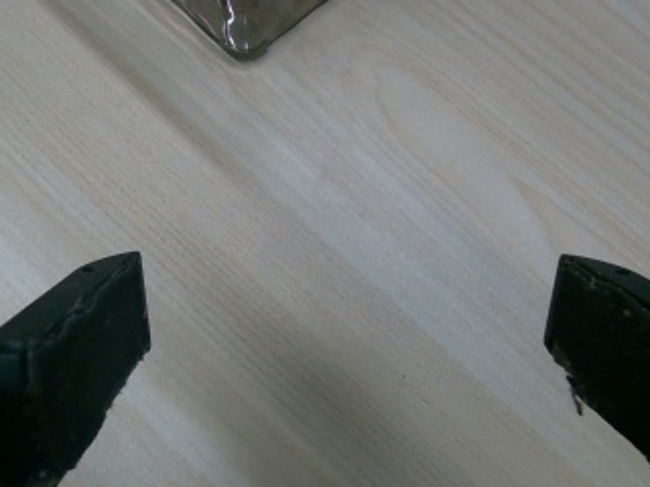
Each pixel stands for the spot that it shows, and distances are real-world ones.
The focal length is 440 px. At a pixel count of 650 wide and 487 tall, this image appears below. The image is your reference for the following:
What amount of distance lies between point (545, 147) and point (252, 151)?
11.7 cm

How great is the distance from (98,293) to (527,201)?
0.506 ft

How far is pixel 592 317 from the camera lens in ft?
0.26

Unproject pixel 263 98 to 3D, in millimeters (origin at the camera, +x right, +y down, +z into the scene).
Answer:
(-24, -55, 166)

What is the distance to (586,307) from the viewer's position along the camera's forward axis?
7.9cm

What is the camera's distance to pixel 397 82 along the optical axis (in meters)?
0.18

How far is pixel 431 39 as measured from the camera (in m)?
0.18

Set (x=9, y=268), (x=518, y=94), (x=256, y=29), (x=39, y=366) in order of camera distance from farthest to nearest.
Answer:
(x=518, y=94) → (x=256, y=29) → (x=9, y=268) → (x=39, y=366)

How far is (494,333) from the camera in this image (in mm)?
157

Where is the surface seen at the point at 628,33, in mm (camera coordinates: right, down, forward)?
(136, -95, 202)

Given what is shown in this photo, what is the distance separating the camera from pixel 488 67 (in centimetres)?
18.6

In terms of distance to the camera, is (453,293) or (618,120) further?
(618,120)

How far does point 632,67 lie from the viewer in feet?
0.65

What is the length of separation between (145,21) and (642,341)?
0.603ft

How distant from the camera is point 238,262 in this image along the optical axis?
149 mm

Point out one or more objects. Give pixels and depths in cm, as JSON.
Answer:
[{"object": "basket", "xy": [248, 23], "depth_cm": 16.2}]

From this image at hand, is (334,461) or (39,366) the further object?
(334,461)

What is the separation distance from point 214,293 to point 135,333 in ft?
0.20
